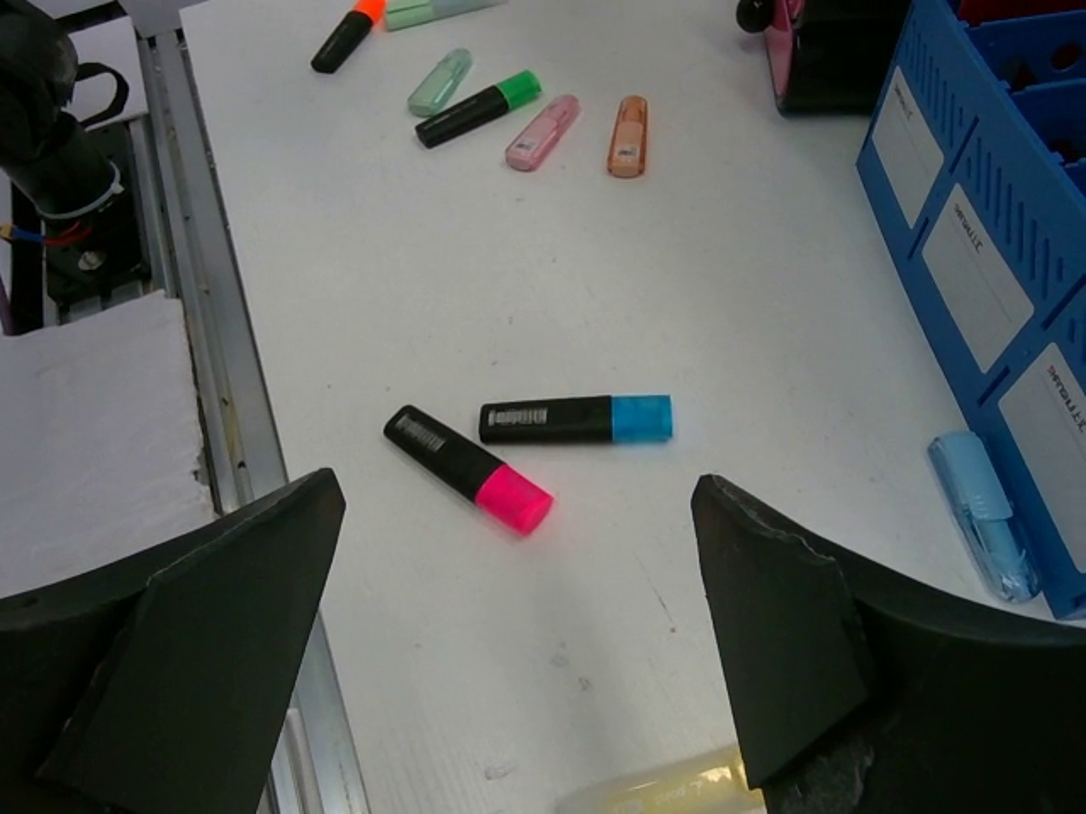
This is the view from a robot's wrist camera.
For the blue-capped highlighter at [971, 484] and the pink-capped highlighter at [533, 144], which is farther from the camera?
The pink-capped highlighter.

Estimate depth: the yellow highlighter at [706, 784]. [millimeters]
266 millimeters.

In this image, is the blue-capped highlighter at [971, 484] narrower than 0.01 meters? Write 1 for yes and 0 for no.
0

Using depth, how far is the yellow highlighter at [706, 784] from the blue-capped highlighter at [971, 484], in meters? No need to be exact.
0.19 meters.

